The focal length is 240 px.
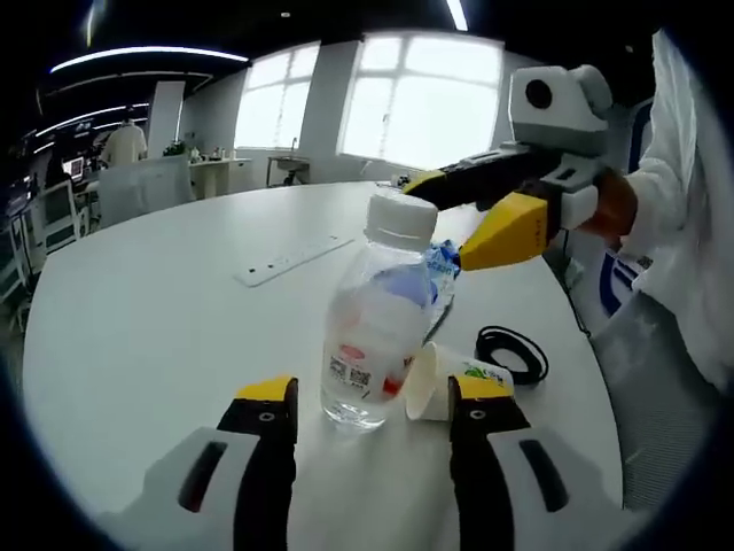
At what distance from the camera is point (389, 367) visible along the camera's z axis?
0.388ft

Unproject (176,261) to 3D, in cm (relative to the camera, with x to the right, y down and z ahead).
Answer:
(-35.4, -2.2, 32.6)

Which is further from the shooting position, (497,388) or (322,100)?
(322,100)

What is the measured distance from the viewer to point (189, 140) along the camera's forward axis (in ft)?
12.58

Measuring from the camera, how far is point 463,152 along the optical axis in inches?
84.14

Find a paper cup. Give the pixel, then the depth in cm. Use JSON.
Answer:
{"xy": [442, 382], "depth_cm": 16.1}

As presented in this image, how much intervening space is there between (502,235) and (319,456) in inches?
7.38

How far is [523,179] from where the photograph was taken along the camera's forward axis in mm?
152

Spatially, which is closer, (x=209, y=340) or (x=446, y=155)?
(x=209, y=340)

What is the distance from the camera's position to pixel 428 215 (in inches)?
3.99

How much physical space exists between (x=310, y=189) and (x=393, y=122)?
6.237 ft

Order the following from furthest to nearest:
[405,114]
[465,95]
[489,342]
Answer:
1. [405,114]
2. [465,95]
3. [489,342]

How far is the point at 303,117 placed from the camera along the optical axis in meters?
2.72

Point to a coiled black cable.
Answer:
(513, 351)

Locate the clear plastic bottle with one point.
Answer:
(376, 326)

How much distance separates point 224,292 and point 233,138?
4.67m

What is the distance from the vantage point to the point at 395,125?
234.3cm

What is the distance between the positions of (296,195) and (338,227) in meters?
0.40

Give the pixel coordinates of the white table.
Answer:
(149, 333)

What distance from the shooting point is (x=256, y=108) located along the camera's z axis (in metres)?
3.03

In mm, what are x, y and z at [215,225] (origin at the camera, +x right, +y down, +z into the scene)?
(-391, -117, 495)
